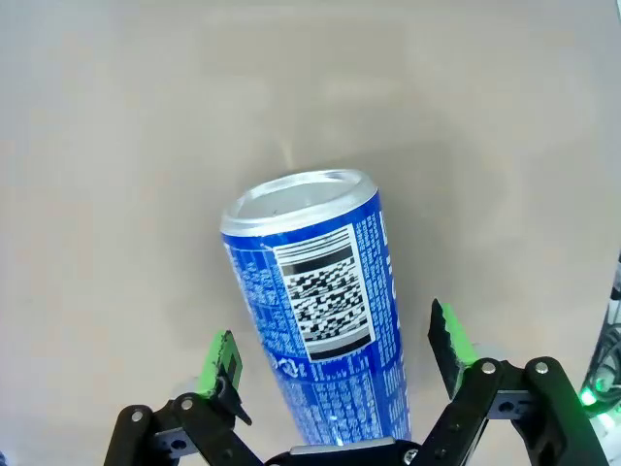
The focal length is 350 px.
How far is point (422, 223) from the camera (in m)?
0.143
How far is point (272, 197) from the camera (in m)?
0.114
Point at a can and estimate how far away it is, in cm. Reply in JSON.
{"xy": [315, 311], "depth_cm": 9.6}
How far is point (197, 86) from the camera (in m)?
0.121
